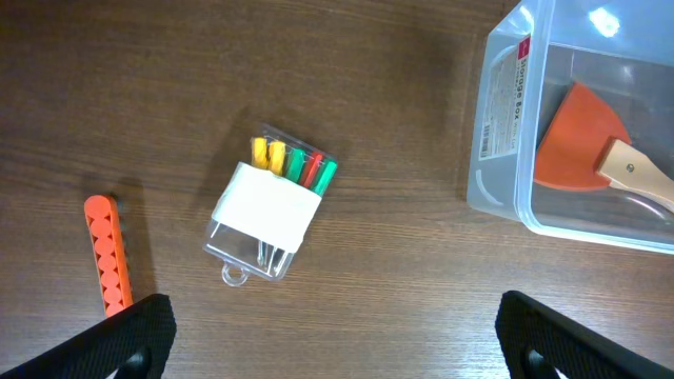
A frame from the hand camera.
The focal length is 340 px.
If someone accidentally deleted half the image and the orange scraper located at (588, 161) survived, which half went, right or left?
left

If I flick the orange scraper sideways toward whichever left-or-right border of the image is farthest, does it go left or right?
left

